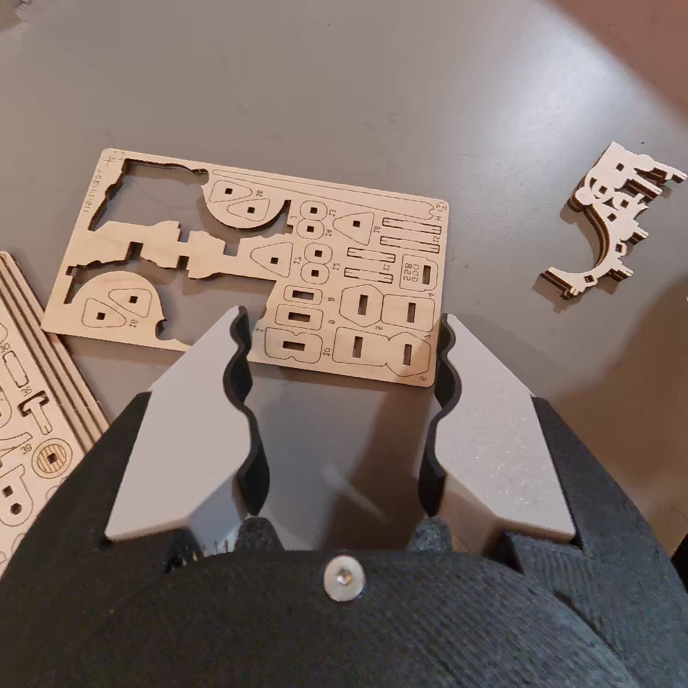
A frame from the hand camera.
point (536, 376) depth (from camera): 14.8 cm
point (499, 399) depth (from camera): 8.8 cm
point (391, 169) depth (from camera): 16.9 cm
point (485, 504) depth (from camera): 6.3 cm
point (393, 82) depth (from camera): 18.0 cm
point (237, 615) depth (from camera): 4.6 cm
